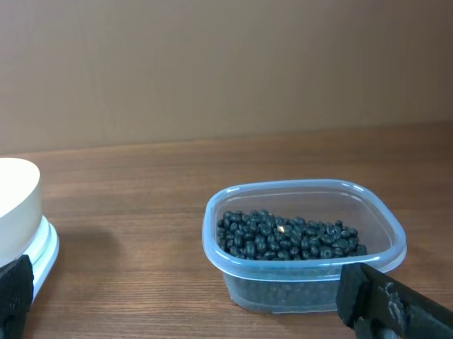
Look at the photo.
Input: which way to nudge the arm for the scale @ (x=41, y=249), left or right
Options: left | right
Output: left
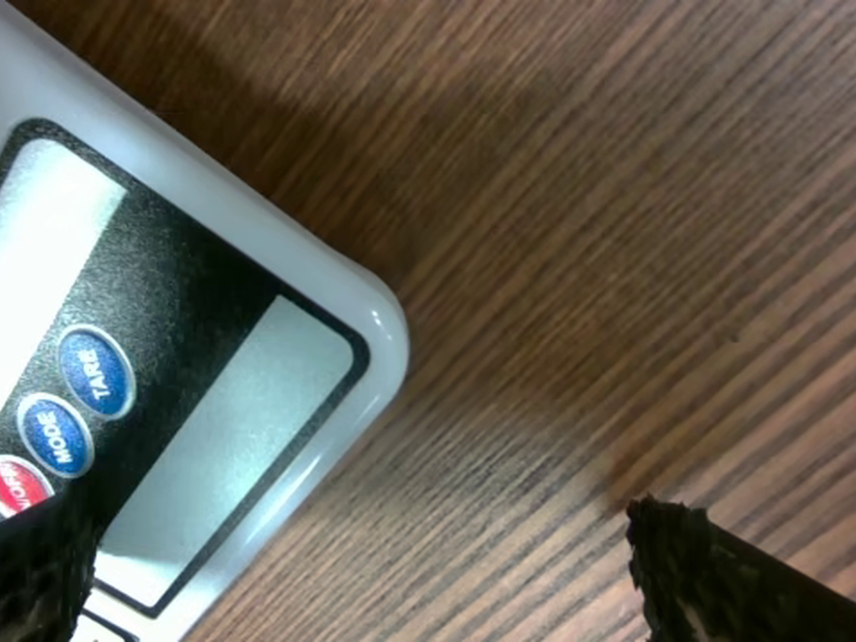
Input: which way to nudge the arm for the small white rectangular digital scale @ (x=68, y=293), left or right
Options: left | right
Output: left
